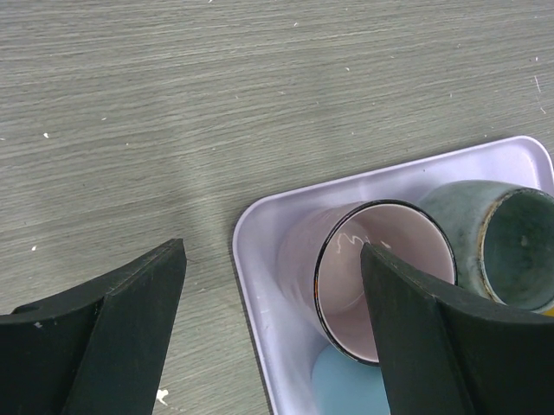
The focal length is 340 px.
The sideways correction needed to align the end effector with the lavender tray seen at (x=289, y=345) is 1.1 centimetres right.
With the gripper as reference, the grey-teal mug seen at (x=514, y=246) sits to the right.
